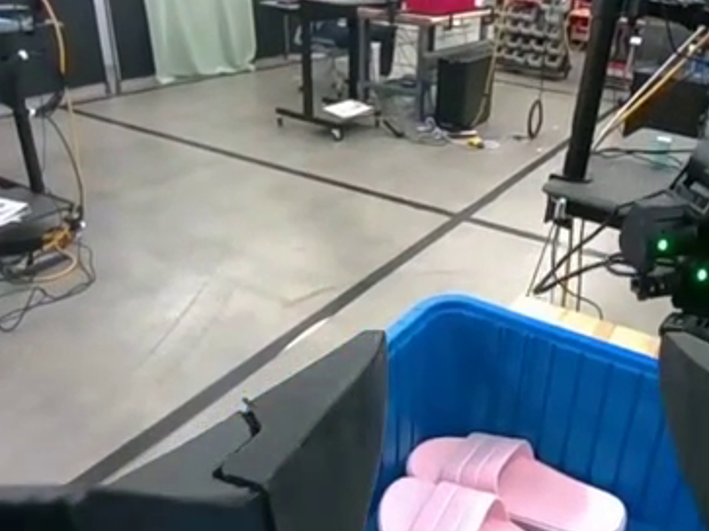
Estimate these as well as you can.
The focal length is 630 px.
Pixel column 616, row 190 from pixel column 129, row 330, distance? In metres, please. distance from pixel column 616, row 190 to pixel column 129, row 330 is roughly 1.91 metres
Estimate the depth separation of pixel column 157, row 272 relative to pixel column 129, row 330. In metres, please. The depth of pixel column 157, row 272 minus the depth of pixel column 129, row 330 comes out to 0.38 metres.
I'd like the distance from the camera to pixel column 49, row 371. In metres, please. Along the camera's viewing axis, pixel column 49, row 371 is 2.33 metres out.
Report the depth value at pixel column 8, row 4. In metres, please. In this image, the depth of pixel column 8, row 4 is roughly 3.00 metres.
